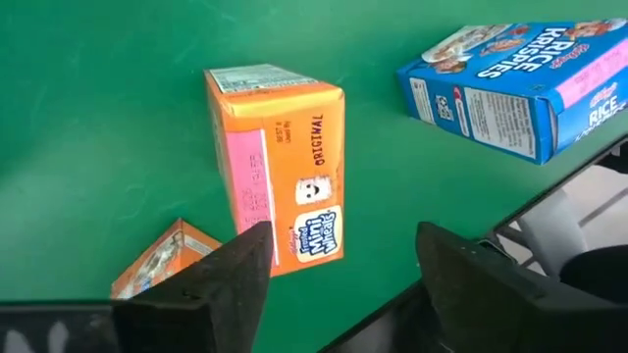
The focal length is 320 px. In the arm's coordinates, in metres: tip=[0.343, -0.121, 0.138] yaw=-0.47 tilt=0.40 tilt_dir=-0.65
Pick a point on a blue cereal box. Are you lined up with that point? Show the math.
Blue cereal box: pixel (517, 84)
Going straight down, the gripper lands at: (326, 212)
Offset right in the image ≈ 0.112 m
Offset up in the image ≈ 0.040 m
Image right, in the arm's axes = (cos(yaw), sin(yaw)) = (cos(-0.47), sin(-0.47)) = (0.892, -0.453)
Image up, in the arm's axes = (-sin(yaw), cos(yaw)) = (0.453, 0.892)
Move = offset right × image right + offset up × image up = 0.112 × (0.892, -0.453) + 0.040 × (0.453, 0.892) = (0.118, -0.015) m
Goal = tip + move = (0.343, -0.121) + (0.118, -0.015) = (0.461, -0.136) m
Length of the move = √(0.118² + (-0.015)²) = 0.119 m
Lined up (within 0.02 m)? 0.119 ≥ 0.02, so no
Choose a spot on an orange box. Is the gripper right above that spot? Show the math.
Orange box: pixel (182, 246)
Going straight down, the gripper lands at: (326, 212)
Offset right in the image ≈ -0.061 m
Offset up in the image ≈ -0.061 m
Image right, in the arm's axes = (cos(yaw), sin(yaw)) = (cos(-0.47), sin(-0.47)) = (0.892, -0.453)
Image up, in the arm's axes = (-sin(yaw), cos(yaw)) = (0.453, 0.892)
Move = offset right × image right + offset up × image up = -0.061 × (0.892, -0.453) + (-0.061) × (0.453, 0.892) = (-0.082, -0.027) m
Goal = tip + move = (0.343, -0.121) + (-0.082, -0.027) = (0.261, -0.148) m
Length of the move = √((-0.082)² + (-0.027)²) = 0.086 m
Lined up (within 0.02 m)? 0.086 ≥ 0.02, so no
